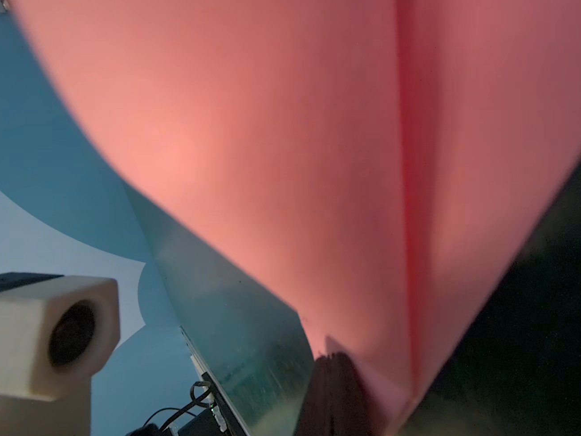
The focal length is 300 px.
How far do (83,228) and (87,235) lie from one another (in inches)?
0.62

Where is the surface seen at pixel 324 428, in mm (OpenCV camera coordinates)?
(8, 43, 68)

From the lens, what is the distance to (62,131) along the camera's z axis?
0.651m

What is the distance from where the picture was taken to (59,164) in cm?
65.3

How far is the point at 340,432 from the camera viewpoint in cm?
6.7

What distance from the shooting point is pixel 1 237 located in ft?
2.058

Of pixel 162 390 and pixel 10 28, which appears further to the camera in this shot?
pixel 162 390

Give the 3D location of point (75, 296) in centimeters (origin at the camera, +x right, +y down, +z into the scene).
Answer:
(-6.6, 2.3, 10.5)

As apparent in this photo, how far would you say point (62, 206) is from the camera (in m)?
0.658

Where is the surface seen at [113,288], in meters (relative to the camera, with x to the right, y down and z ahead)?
(-0.062, 0.023, 0.117)

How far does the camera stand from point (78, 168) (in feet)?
2.180

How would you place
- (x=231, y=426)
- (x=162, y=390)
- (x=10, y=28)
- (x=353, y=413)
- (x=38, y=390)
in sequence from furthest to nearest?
(x=162, y=390), (x=10, y=28), (x=231, y=426), (x=38, y=390), (x=353, y=413)

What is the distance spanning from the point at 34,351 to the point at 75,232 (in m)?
0.682

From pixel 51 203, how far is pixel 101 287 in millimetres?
673

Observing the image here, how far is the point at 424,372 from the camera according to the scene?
69mm

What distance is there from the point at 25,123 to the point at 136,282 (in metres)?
0.354

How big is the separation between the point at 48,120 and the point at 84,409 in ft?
2.276

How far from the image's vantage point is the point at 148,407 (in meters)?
0.740

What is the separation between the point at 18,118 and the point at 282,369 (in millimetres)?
733

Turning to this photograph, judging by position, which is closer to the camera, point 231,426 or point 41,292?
point 41,292

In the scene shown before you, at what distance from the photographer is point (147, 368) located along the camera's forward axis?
731 mm

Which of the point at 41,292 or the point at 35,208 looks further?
the point at 35,208

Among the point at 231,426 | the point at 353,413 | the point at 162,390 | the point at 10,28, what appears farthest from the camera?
the point at 162,390
